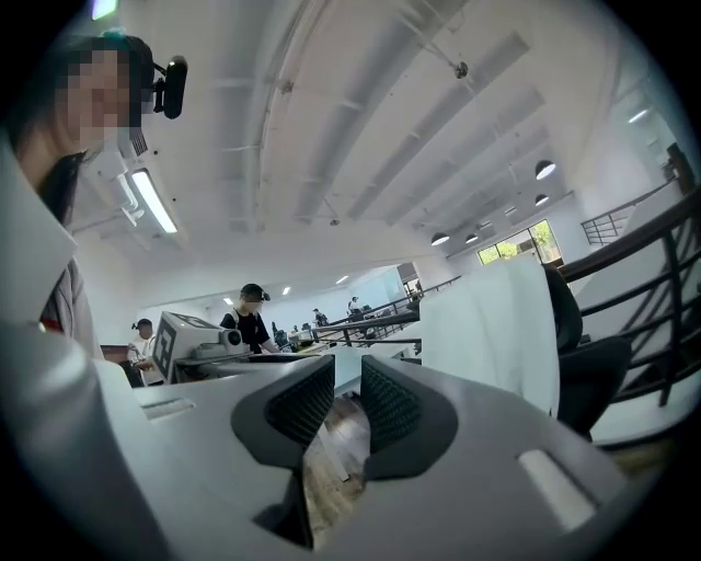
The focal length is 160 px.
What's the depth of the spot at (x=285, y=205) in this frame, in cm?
329.1 cm.

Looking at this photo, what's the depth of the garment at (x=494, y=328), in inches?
Its depth is about 5.5 in.

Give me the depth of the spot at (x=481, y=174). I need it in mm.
It's roughly 3597 mm from the lens.

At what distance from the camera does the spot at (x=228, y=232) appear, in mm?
That's 3220 mm.

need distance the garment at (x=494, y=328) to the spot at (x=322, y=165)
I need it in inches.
That's roughly 129.5 in.

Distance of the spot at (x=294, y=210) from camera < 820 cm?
yes

